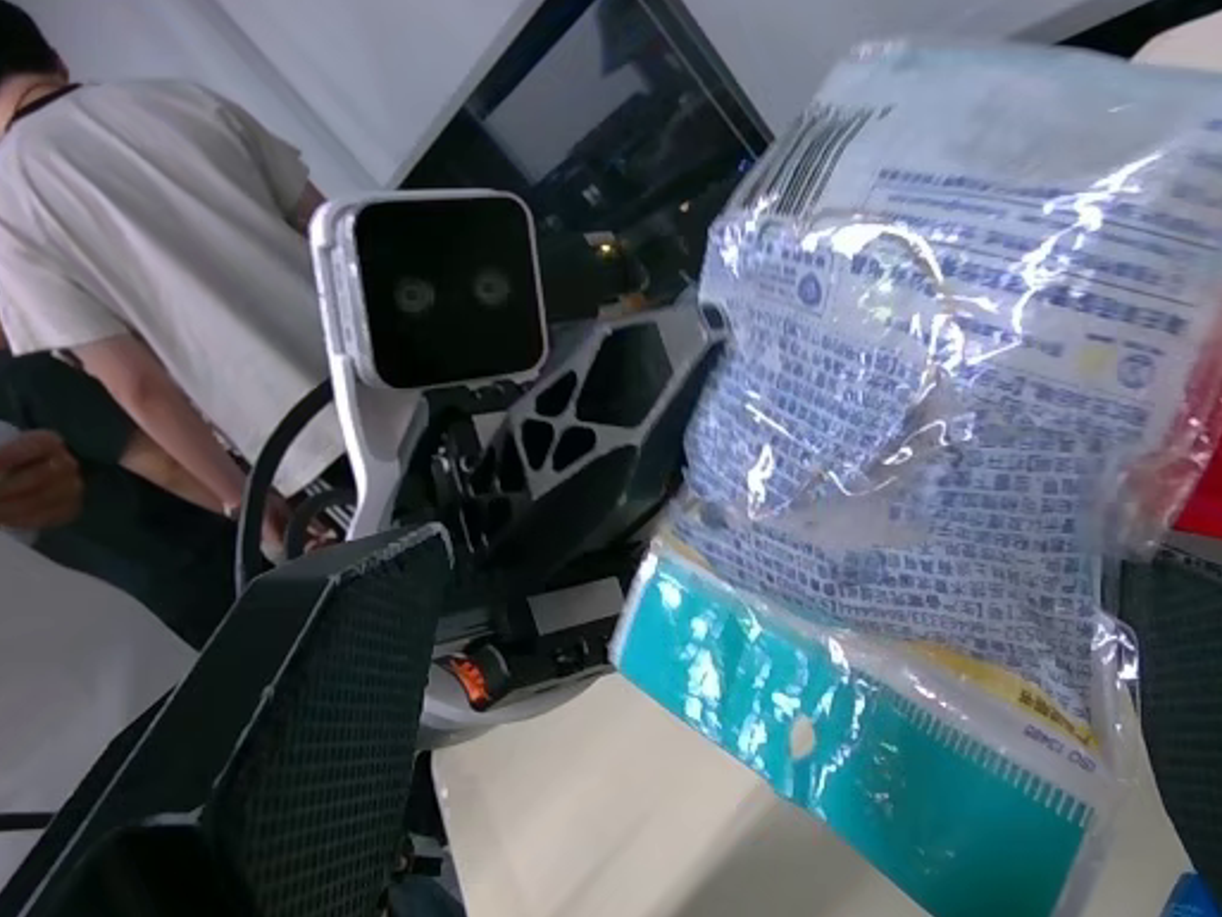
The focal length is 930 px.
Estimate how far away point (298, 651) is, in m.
0.067
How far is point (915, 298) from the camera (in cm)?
10.0
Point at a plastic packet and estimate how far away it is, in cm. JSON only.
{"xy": [970, 358], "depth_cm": 9.5}
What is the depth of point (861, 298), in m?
0.105
